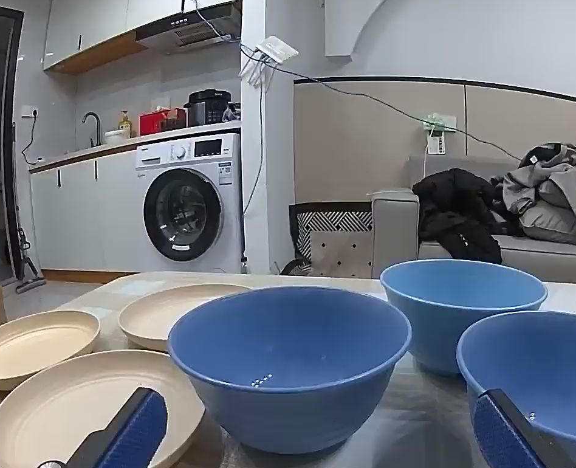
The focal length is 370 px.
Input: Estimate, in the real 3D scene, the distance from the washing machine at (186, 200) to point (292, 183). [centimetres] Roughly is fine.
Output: ~75 cm
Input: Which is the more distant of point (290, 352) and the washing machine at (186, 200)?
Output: the washing machine at (186, 200)
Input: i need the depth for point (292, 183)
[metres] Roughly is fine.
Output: ~2.58 m
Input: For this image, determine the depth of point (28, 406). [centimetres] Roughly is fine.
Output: ~30 cm
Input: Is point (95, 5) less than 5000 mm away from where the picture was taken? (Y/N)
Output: Y
